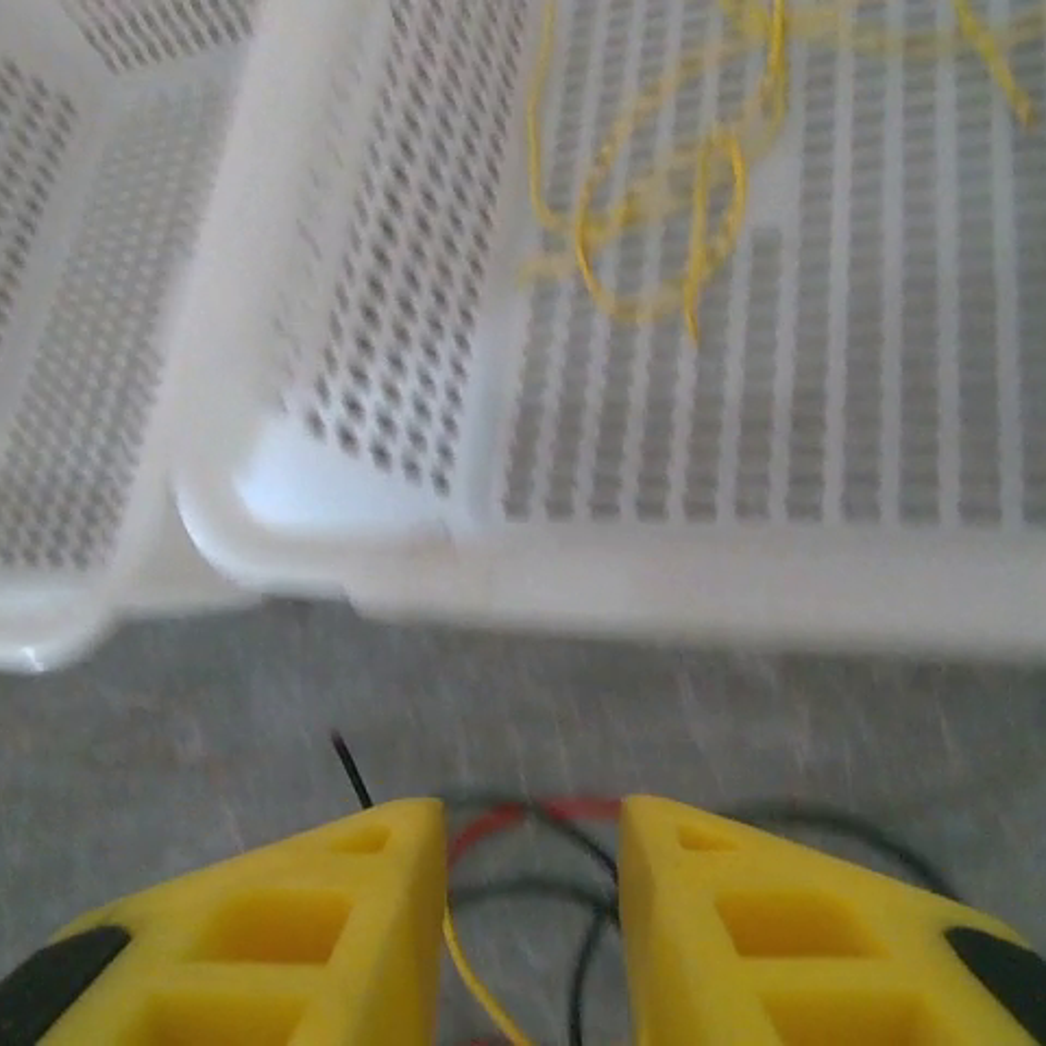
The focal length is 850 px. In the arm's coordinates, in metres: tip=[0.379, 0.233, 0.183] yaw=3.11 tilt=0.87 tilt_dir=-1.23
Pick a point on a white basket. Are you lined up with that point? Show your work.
White basket: pixel (938, 436)
Going straight down, the gripper lands at: (771, 825)
Gap right in the image ≈ 0.058 m
Gap up in the image ≈ 0.107 m
Image right, in the arm's axes = (cos(yaw), sin(yaw)) = (cos(3.11), sin(3.11)) = (-1.000, 0.032)
Image up, in the arm's axes = (-sin(yaw), cos(yaw)) = (-0.032, -1.000)
Move = gap right × image right + gap up × image up = 0.058 × (-1.000, 0.032) + 0.107 × (-0.032, -1.000) = (-0.061, -0.105) m
Goal = tip + move = (0.379, 0.233) + (-0.061, -0.105) = (0.318, 0.128) m
Length of the move = √((-0.061)² + (-0.105)²) = 0.121 m
Lined up (within 0.02 m)? 0.121 ≥ 0.02, so no
